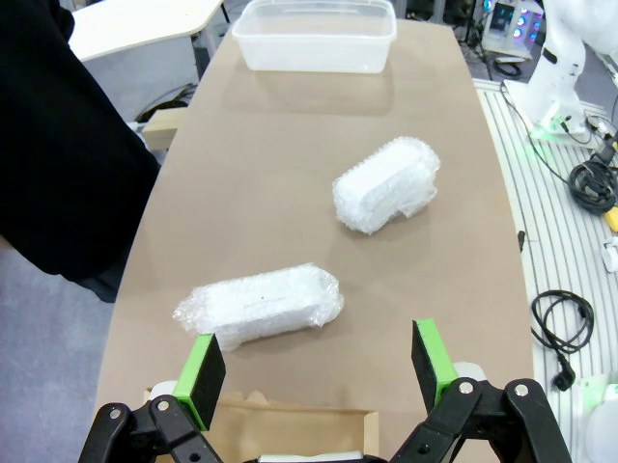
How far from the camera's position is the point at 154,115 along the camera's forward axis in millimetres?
1647

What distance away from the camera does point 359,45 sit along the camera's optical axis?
0.594 metres

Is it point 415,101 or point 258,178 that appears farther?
point 415,101

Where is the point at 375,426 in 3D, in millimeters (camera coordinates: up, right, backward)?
(-179, 59, -296)

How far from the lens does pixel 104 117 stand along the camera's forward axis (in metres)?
0.557

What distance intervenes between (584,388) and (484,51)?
247.2cm

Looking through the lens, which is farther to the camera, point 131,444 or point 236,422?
point 236,422

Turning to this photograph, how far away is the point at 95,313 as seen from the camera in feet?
4.795

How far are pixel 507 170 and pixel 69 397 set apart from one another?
1915 mm

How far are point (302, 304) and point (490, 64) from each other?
2.528 m

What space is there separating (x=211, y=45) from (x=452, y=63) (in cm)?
91.4

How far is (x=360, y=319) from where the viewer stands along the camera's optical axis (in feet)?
1.440

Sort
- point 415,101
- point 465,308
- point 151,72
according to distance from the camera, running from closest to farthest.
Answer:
point 465,308 < point 415,101 < point 151,72

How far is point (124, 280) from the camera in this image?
47.8cm

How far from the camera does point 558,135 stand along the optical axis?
746 millimetres

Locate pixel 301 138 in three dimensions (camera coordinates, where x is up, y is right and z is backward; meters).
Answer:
(0.173, -0.019, -0.591)

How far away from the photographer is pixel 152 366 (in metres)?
0.417

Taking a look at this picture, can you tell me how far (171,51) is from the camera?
2401 millimetres

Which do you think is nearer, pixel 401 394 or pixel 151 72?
pixel 401 394

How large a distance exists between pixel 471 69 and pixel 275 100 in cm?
199.8

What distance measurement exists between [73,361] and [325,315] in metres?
1.602

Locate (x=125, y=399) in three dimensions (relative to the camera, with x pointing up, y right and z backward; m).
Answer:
(-0.219, -0.255, -0.393)

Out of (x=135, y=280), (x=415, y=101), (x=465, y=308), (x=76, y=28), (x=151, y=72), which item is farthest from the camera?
(x=151, y=72)
